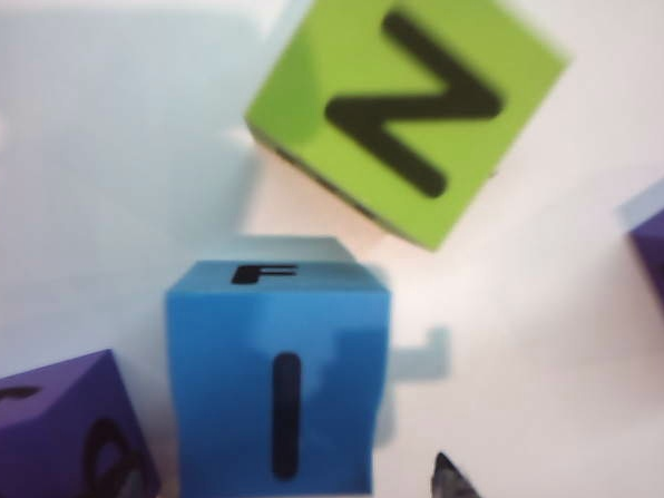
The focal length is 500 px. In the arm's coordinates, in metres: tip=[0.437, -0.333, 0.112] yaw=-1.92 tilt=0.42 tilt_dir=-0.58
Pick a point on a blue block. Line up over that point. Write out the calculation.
Blue block: pixel (279, 344)
Going straight down, the gripper lands at: (287, 422)
Offset right in the image ≈ -0.002 m
Offset up in the image ≈ 0.020 m
Image right, in the arm's axes = (cos(yaw), sin(yaw)) = (cos(-1.92), sin(-1.92)) = (-0.342, -0.940)
Image up, in the arm's axes = (-sin(yaw), cos(yaw)) = (0.940, -0.342)
Move = offset right × image right + offset up × image up = -0.002 × (-0.342, -0.940) + 0.020 × (0.940, -0.342) = (0.019, -0.005) m
Goal = tip + move = (0.437, -0.333) + (0.019, -0.005) = (0.456, -0.338) m
Distance to move = √(0.019² + (-0.005)²) = 0.01965 m
Lined up before the move (within 0.02 m)? 0.01965 < 0.02, so yes
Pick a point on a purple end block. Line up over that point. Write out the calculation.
Purple end block: pixel (64, 467)
Going straight down, the gripper lands at: (287, 422)
Offset right in the image ≈ -0.050 m
Offset up in the image ≈ -0.011 m
Image right, in the arm's axes = (cos(yaw), sin(yaw)) = (cos(-1.92), sin(-1.92)) = (-0.342, -0.940)
Image up, in the arm's axes = (-sin(yaw), cos(yaw)) = (0.940, -0.342)
Move = offset right × image right + offset up × image up = -0.050 × (-0.342, -0.940) + (-0.011) × (0.940, -0.342) = (0.007, 0.051) m
Goal = tip + move = (0.437, -0.333) + (0.007, 0.051) = (0.444, -0.282) m
Distance to move = √(0.007² + 0.051²) = 0.051 m
Lined up before the move (within 0.02 m)? 0.051 ≥ 0.02, so no
